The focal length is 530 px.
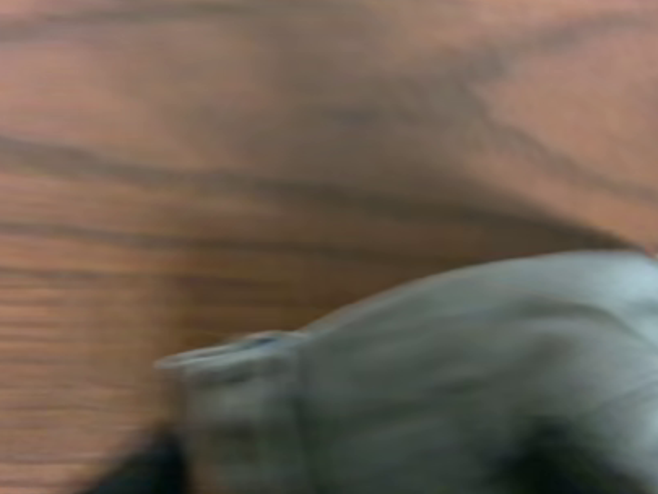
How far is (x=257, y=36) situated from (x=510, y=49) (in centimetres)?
8.7

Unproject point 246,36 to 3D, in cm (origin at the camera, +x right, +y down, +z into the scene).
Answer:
(-2.8, -7.1, 18.2)

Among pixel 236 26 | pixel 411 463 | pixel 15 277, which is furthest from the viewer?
pixel 236 26

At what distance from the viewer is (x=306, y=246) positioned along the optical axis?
6.30 inches

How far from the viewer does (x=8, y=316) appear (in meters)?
0.156

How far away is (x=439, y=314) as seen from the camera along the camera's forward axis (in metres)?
0.146

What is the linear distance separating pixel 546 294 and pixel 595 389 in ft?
0.093

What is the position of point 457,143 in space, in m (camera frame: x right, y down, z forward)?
(0.042, -0.033, 0.169)

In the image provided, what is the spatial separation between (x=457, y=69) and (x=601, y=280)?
0.274ft

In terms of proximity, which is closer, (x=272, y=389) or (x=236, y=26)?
(x=272, y=389)

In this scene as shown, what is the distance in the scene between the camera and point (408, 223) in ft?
0.529

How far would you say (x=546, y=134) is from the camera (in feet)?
0.554

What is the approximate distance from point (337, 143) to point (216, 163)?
38 mm

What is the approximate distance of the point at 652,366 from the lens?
14.0 centimetres

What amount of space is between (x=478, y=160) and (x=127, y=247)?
0.111 metres

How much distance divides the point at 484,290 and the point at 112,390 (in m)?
0.108

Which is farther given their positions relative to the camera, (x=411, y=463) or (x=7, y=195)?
(x=7, y=195)

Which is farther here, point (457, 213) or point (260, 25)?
point (260, 25)

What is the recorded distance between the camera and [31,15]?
0.186 m

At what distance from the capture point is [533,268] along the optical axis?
0.150m

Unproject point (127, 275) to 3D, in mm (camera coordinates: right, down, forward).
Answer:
(-59, 8, 159)

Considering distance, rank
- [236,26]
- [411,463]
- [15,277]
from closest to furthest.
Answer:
1. [411,463]
2. [15,277]
3. [236,26]

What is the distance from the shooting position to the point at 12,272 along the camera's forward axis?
0.160m
